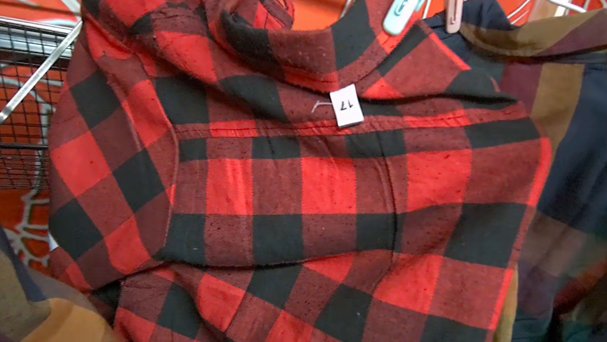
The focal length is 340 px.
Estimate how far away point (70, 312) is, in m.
0.24
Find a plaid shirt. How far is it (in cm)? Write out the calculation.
Location: (309, 250)
Endpoints: (52, 184), (502, 304)
Size in the image = sqrt((502 - 52)^2 + (304 - 184)^2) = 466 px
Real size: about 36.0 cm
Distance = focal length * real size / size in the image = 340 * 36.0 / 466 = 26.3 cm
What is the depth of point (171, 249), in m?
0.28
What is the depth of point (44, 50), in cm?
37.0
